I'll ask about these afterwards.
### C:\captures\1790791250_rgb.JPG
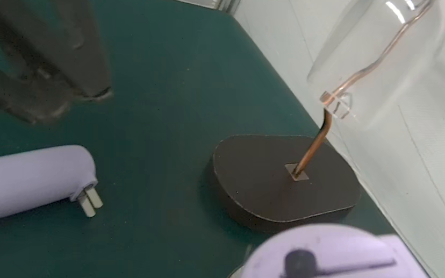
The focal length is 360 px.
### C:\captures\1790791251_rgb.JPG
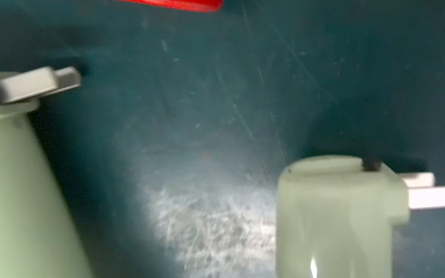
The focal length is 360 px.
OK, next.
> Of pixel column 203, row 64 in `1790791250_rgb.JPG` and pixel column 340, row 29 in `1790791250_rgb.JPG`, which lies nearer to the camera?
Pixel column 340, row 29 in `1790791250_rgb.JPG` sits closer.
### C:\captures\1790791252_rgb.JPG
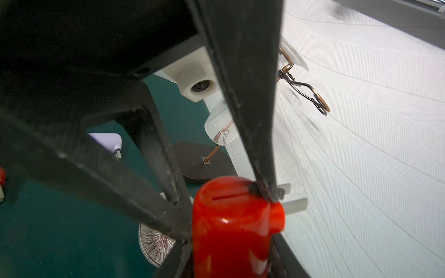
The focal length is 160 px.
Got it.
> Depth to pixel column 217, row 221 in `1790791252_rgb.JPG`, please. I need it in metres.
0.063 meters, roughly.
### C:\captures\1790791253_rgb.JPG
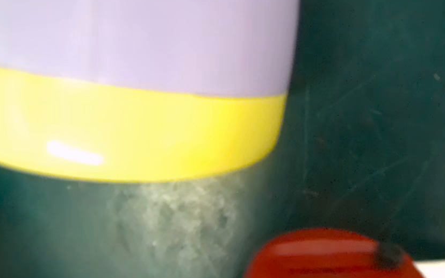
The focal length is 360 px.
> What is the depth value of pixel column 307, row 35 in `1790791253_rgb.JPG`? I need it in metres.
Somewhere near 0.078 meters.
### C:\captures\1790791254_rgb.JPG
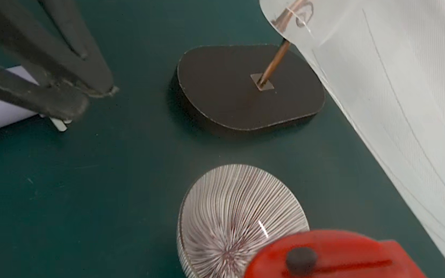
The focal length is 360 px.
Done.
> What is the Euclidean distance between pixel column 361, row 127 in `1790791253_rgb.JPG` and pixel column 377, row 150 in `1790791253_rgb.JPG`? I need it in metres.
roughly 0.007 meters
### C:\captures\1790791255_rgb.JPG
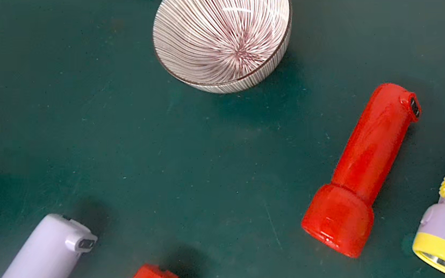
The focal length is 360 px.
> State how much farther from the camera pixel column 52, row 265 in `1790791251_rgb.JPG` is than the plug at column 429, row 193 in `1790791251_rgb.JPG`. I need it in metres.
Just about 0.020 meters.
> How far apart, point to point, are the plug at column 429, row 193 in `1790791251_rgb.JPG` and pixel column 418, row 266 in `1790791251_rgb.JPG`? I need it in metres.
That's roughly 0.033 meters.
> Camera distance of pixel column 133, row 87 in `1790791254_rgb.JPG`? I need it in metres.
Maybe 0.412 meters.
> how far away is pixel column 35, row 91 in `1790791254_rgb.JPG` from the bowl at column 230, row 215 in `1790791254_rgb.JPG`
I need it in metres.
approx 0.203 meters
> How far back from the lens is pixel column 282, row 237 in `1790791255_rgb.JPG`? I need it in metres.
0.280 meters from the camera.
